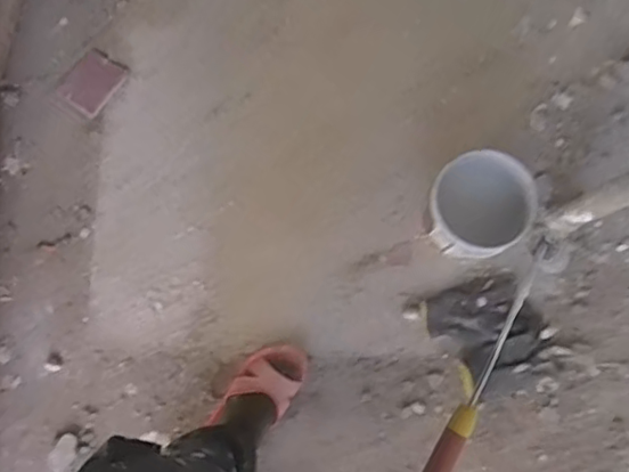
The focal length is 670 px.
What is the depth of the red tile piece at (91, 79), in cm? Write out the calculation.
Opposite edges: (110, 59), (74, 108)
Actual span ~ 12.9 cm
Apparent span = sqrt((110 - 74)**2 + (108 - 59)**2) = 61 px
Distance = focal length * actual span / apparent span = 670 * 12.9 / 61 = 141.7 cm
